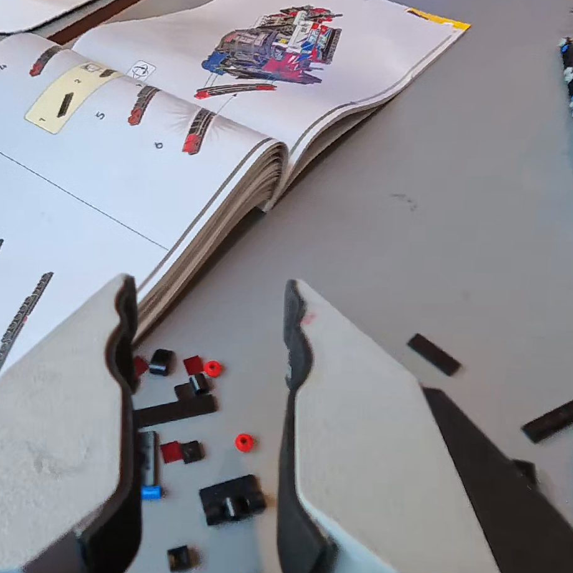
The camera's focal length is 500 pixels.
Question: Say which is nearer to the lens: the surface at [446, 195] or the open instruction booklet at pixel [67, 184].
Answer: the open instruction booklet at pixel [67, 184]

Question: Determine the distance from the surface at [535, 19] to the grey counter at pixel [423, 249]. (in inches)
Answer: 11 inches

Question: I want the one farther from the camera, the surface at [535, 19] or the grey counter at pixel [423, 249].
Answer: the surface at [535, 19]

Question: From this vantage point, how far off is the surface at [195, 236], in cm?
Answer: 23 centimeters

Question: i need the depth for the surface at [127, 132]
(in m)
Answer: 0.26 meters

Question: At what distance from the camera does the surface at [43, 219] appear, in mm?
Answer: 245 millimeters

